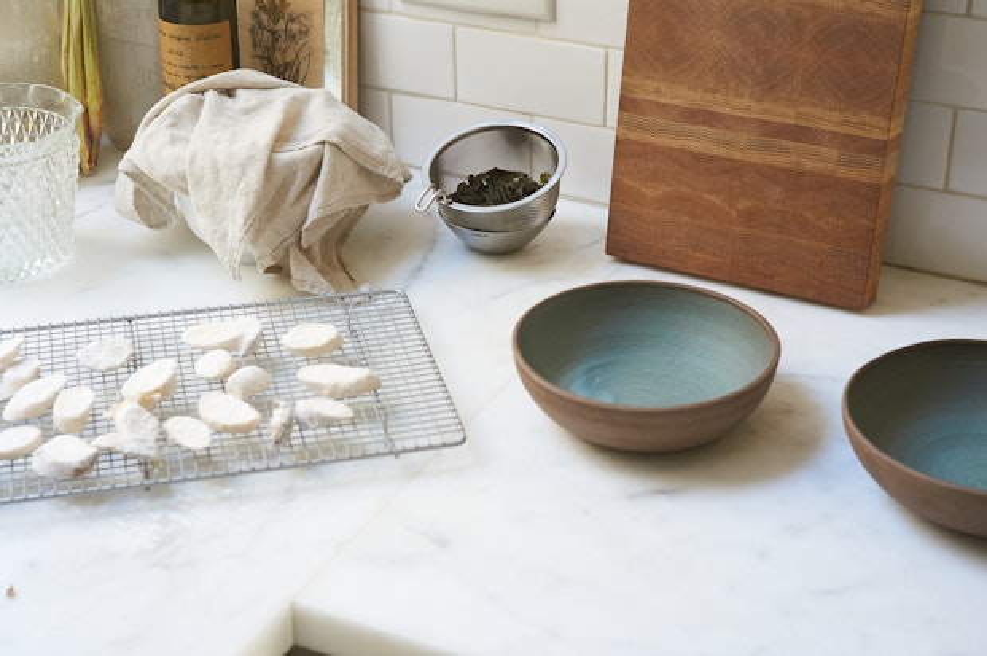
further back: the teal glazed bowl located at [647, 362] or the metal strainer located at [489, 156]	metal strainer
distance between the crumpled tea towel located at [260, 174] and the metal strainer located at [489, 156] (centimeters)	23
distance between the teal glazed bowl located at [647, 362] and the floured mushroom slice located at [338, 379] (centimeters)	23
depth to the spot at [626, 430] (centimeters)	139
the spot at [741, 359] → the bowl rim located at [651, 410] length (centimeters)	15
